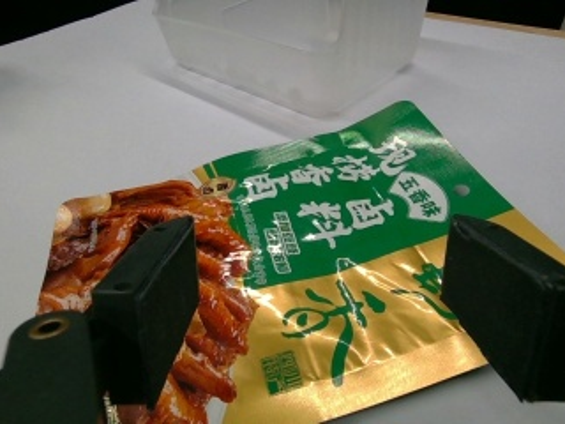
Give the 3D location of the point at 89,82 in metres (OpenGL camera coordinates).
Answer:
(-0.196, 0.132, -0.390)

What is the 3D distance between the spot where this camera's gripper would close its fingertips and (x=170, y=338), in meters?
0.051

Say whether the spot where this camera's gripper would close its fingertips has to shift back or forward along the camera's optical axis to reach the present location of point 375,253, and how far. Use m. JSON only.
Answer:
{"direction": "forward", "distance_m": 0.065}

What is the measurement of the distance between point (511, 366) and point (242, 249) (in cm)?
12.6

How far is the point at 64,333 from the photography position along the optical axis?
62 millimetres

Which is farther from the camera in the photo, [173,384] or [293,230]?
[293,230]

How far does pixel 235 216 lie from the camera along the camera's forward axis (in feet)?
0.656

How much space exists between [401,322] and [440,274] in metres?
0.029

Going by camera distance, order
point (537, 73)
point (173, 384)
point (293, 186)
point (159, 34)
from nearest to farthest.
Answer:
point (173, 384), point (293, 186), point (537, 73), point (159, 34)

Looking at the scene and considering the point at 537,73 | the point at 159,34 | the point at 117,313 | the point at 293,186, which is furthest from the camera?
the point at 159,34

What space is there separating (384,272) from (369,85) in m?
0.177

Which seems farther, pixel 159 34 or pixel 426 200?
pixel 159 34

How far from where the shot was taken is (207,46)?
0.328m

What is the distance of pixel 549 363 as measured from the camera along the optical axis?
0.219ft

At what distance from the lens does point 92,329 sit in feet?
0.217

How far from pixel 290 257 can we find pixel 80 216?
0.128 m

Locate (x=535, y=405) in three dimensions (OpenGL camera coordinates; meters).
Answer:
(0.088, -0.067, -0.131)

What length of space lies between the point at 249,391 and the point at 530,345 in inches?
3.96

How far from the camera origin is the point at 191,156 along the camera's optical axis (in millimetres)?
274

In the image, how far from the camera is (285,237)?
18.8 centimetres

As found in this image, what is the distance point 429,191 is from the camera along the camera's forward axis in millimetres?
199

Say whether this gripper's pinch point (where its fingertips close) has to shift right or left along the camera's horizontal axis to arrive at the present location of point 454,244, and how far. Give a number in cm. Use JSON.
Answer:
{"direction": "right", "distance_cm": 3.1}

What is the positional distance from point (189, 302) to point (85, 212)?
0.162m

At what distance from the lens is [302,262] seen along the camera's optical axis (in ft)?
0.582

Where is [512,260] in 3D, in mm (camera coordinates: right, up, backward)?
(44, -9, -73)

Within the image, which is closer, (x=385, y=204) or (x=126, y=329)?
(x=126, y=329)

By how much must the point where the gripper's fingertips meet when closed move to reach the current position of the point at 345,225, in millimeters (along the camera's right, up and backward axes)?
(21, 0, -80)
